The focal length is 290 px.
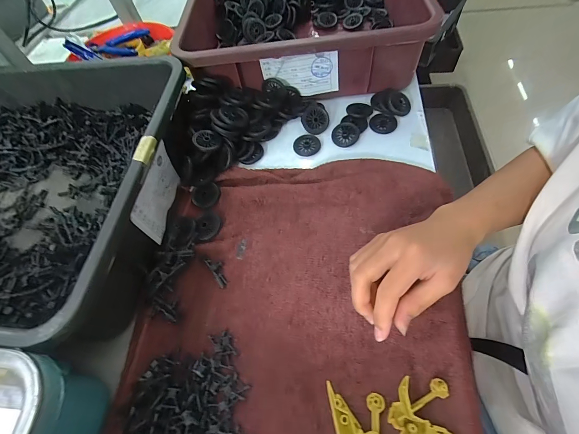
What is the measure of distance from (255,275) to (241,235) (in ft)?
0.175

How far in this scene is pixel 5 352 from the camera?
0.207 meters

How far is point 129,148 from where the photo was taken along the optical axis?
0.402m

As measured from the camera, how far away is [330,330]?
0.284m

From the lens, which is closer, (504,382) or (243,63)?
(504,382)

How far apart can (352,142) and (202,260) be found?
0.251 metres

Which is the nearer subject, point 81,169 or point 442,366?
point 442,366

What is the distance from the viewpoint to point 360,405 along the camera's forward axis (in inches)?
9.87

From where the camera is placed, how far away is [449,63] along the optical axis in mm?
1309

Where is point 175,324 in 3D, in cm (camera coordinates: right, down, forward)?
(-12.0, 11.3, 30.3)

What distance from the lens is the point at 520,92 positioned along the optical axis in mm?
1855

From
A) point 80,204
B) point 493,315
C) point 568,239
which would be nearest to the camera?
point 568,239

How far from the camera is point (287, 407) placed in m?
0.256

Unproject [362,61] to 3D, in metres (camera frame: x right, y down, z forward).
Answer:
(0.098, -0.209, 0.387)

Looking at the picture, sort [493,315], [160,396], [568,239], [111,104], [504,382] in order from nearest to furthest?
[568,239], [160,396], [504,382], [493,315], [111,104]

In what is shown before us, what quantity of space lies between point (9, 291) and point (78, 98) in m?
0.304

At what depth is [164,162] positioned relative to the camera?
0.351 meters

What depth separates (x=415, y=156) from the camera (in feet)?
1.241

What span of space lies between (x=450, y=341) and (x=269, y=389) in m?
0.174

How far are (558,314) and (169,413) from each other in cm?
33.3

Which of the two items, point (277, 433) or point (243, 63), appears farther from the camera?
point (243, 63)

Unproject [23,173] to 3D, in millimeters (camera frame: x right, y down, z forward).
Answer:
(-396, -65, 430)
